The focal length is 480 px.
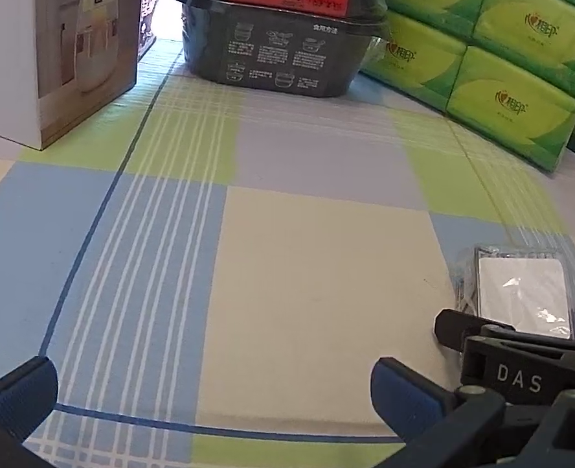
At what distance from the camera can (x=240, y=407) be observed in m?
0.20

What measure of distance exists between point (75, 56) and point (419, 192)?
0.27m

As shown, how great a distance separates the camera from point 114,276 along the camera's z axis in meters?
0.23

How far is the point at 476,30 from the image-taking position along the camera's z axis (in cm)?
42.4

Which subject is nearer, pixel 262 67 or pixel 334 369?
pixel 334 369

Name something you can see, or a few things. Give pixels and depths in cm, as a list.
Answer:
- white humidifier box (31,7): 23.4 cm

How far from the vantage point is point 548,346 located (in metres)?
0.17

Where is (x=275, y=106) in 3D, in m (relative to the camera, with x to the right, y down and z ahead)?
(-0.009, -0.112, 0.416)

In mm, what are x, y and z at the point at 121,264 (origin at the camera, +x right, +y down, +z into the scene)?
(-86, 16, 241)

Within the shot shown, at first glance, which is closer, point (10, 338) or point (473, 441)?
point (473, 441)

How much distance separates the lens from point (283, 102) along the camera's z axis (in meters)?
0.43

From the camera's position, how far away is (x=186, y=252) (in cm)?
25.8

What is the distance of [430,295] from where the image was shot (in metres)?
0.28

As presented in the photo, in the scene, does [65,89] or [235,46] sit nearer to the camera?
[65,89]

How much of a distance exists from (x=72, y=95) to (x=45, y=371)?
0.25m

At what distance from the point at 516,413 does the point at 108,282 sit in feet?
0.65

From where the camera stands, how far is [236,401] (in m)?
0.20

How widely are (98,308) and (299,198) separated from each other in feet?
0.50
